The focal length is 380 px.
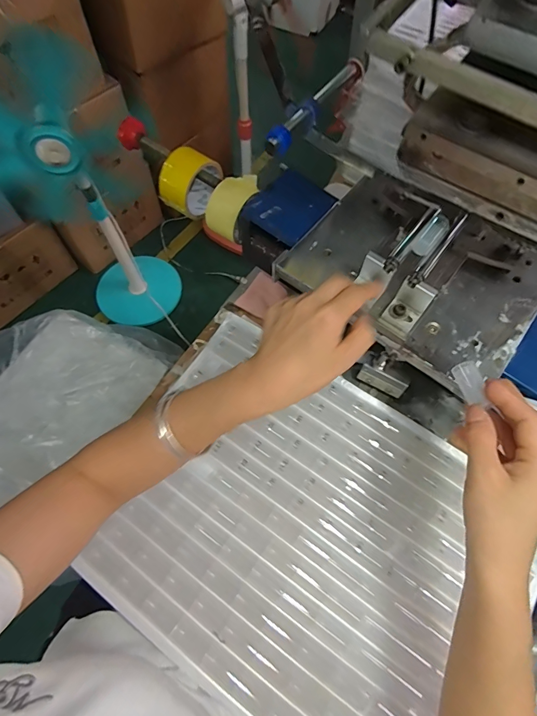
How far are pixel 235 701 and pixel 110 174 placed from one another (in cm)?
123.9

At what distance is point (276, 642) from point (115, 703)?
0.222 metres

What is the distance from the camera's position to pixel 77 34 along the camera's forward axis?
886 mm

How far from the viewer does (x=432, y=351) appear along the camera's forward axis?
1.249 ft

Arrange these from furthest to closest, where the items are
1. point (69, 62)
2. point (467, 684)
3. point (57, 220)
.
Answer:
point (57, 220)
point (69, 62)
point (467, 684)

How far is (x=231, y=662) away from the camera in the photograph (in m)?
0.368

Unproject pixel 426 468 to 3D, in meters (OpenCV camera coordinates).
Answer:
(0.179, 0.125, 0.433)

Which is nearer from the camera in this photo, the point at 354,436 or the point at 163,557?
the point at 163,557

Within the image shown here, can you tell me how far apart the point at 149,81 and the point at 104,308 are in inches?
26.64

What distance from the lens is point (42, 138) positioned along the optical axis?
71.8cm

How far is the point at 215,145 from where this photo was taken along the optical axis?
137.9 cm

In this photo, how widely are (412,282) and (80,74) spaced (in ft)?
3.468

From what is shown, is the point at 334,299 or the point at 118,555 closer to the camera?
the point at 334,299

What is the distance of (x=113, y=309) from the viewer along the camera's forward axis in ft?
4.210

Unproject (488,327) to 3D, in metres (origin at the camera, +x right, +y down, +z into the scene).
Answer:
(0.226, -0.032, 0.393)

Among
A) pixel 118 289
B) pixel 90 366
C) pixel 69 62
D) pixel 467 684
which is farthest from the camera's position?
pixel 118 289

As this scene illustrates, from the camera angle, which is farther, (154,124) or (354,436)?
(154,124)

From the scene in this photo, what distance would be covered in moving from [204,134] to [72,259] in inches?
24.43

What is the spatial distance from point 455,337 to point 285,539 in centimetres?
27.5

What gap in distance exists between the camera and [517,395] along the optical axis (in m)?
0.277

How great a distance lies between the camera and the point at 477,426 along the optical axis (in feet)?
0.923

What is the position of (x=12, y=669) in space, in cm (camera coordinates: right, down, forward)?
(-13.1, 16.0, 19.6)

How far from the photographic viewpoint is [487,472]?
0.859 ft
